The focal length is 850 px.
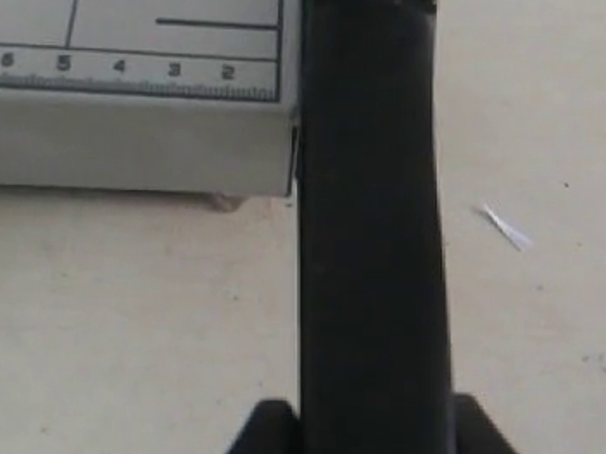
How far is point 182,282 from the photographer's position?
0.623 feet

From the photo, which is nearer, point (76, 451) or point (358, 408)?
point (358, 408)

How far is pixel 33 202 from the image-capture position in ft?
0.649

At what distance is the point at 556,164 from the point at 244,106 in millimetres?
86

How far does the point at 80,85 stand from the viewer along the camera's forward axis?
0.546ft

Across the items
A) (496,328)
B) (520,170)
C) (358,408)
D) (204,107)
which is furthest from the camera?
(520,170)

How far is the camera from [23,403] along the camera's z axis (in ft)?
0.578

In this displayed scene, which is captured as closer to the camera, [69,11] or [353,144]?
[353,144]

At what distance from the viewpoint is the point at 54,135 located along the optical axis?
0.175 metres

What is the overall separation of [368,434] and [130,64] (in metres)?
0.103

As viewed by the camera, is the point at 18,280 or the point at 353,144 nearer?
the point at 353,144

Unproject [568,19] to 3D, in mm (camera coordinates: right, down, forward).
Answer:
(74, -57, 232)

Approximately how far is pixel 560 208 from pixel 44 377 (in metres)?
0.123

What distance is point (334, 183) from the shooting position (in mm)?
106

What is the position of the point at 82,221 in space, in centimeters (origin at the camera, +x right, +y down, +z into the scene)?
(-5.0, -0.1, 19.6)

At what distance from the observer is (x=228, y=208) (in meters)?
0.199

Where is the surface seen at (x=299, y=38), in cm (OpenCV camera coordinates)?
(-0.1, -3.8, 17.2)

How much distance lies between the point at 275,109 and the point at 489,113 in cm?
7.3

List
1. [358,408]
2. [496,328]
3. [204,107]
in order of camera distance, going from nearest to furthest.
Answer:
[358,408] → [204,107] → [496,328]

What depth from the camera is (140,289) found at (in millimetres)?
189

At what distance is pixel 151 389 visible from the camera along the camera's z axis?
7.02 inches

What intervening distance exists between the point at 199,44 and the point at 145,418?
7.6 centimetres

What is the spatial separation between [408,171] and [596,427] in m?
0.100
